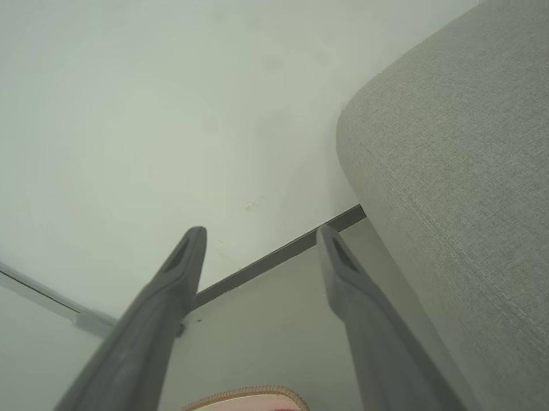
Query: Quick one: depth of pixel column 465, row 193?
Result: 220 millimetres.
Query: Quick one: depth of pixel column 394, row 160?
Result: 306 millimetres.
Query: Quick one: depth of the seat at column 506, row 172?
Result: 203 millimetres.
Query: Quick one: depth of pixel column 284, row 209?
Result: 685 millimetres.
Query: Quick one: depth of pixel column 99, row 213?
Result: 647 millimetres.
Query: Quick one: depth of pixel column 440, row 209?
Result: 235 millimetres.
